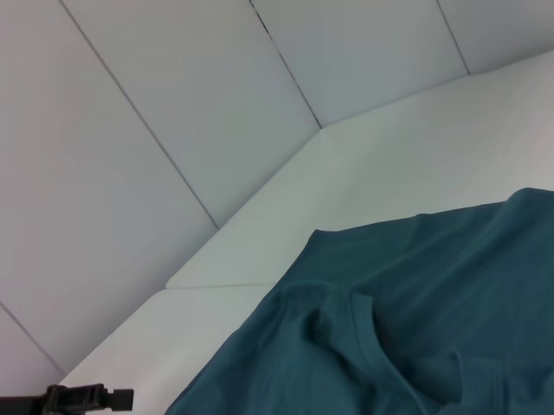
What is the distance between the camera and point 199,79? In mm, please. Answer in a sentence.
Point 199,79 has a depth from the camera of 1110 millimeters.

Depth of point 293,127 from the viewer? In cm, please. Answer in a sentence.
Point 293,127 appears at a camera distance of 126 centimeters.

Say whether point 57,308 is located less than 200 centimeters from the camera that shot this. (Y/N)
Y

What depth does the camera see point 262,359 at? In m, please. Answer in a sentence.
In camera coordinates, point 262,359 has a depth of 0.56 meters.

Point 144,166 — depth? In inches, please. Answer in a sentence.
Relative to the camera, point 144,166 sits at a depth of 41 inches.

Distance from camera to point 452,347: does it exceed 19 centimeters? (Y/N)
Y

